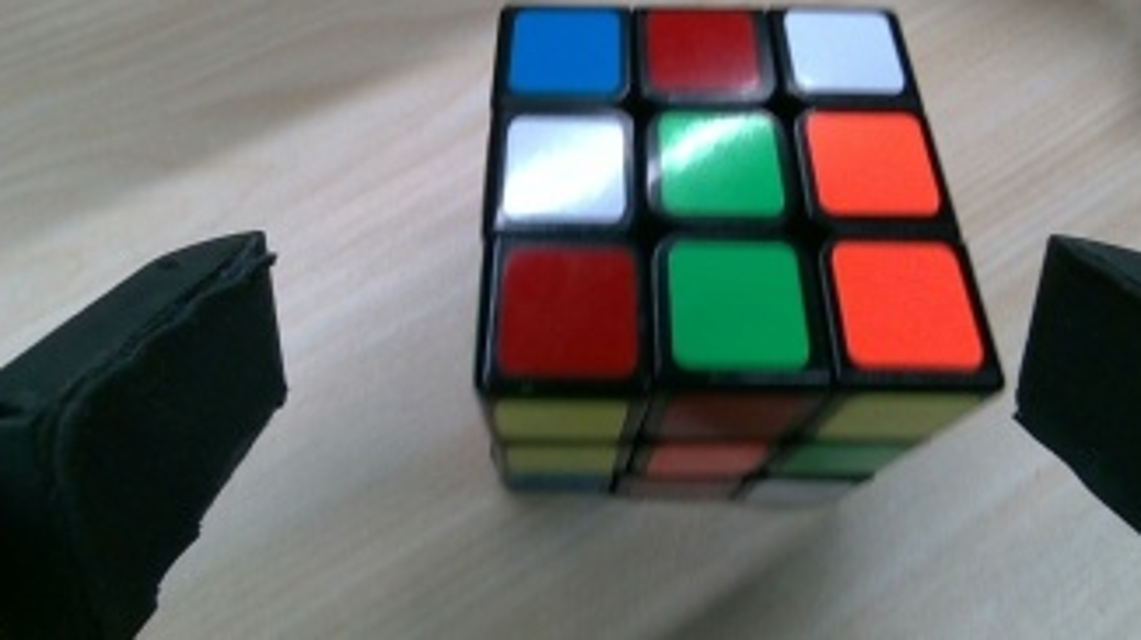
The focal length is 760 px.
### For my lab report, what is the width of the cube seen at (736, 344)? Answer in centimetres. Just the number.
5.5

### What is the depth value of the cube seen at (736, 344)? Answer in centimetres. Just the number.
8.0

